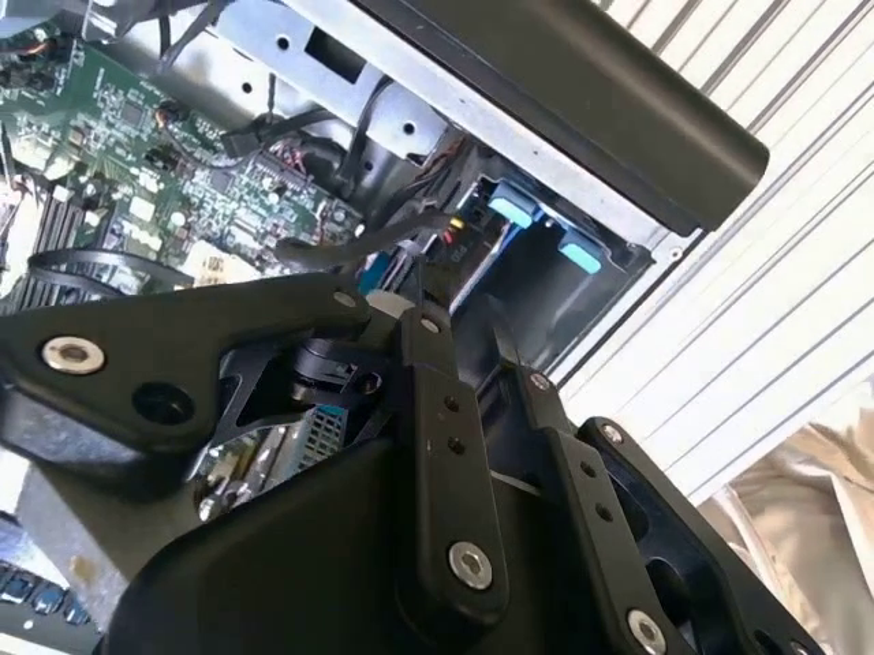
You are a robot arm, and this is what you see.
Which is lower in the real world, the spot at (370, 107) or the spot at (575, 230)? The spot at (370, 107).
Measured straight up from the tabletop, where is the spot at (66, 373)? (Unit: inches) 11.4 in.
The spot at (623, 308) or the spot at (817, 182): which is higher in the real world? The spot at (623, 308).
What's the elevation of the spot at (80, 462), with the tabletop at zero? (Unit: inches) 11.6 in.
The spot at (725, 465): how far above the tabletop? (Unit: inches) 0.0 in.
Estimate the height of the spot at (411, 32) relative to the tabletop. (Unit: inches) 6.5 in.
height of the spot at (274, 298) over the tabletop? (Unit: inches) 10.0 in.
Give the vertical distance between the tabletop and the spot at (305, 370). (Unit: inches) 10.1 in.
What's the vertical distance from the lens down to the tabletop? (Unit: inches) 13.4 in.
